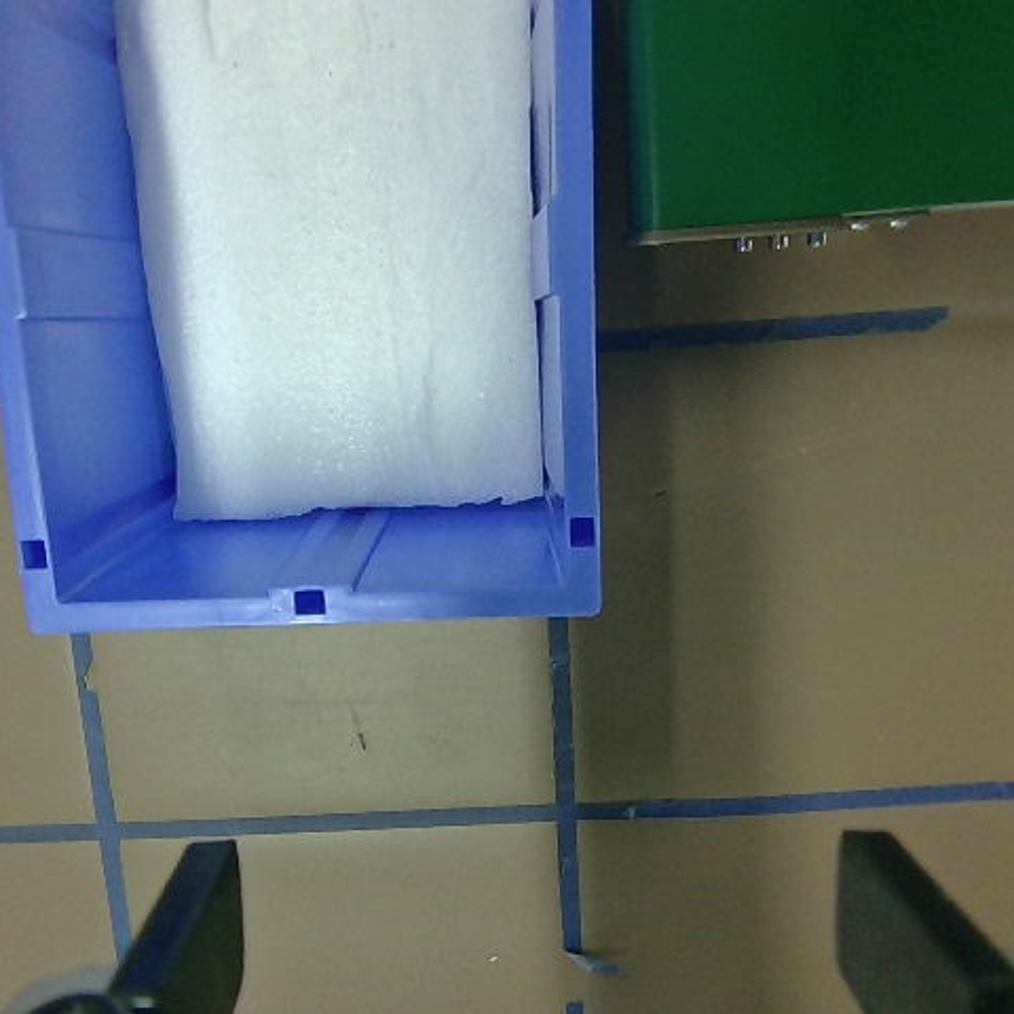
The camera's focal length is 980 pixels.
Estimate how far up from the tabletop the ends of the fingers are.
The tips are 313 millimeters up.

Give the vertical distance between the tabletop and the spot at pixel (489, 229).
Its height is 36 millimeters.

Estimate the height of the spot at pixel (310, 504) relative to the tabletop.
It's 36 millimeters up.

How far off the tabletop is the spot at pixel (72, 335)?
It's 100 millimeters up.

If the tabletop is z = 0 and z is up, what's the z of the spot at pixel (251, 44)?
Its height is 34 millimeters.

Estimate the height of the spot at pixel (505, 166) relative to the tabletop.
Its height is 35 millimeters.

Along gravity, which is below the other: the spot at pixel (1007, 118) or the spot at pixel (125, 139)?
It's the spot at pixel (125, 139).

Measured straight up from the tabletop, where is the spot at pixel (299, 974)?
Its height is 0 millimeters.

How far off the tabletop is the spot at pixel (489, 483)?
It's 36 millimeters up.

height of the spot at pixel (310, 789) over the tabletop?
It's 0 millimeters up.

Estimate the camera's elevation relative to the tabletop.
The camera is at 457 millimeters.

